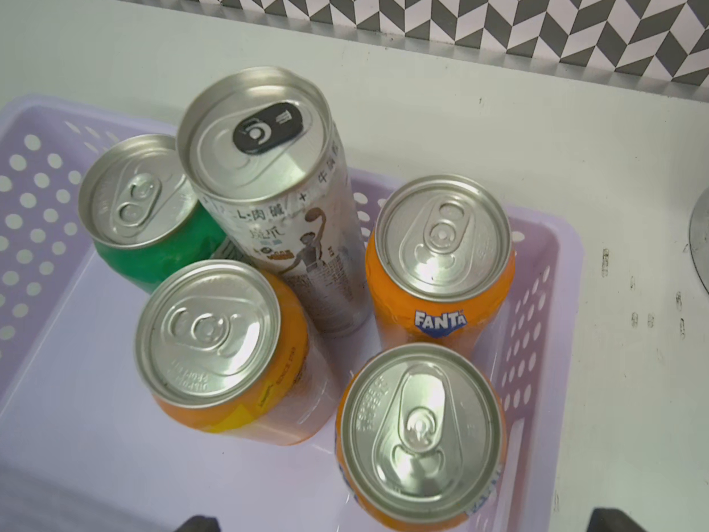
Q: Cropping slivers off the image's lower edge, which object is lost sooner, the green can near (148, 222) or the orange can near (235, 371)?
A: the orange can
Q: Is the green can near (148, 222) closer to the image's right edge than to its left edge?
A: no
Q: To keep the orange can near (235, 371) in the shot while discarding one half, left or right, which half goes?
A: right
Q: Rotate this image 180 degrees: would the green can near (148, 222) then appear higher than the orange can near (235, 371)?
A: no
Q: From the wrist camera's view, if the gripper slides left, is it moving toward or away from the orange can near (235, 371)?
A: toward
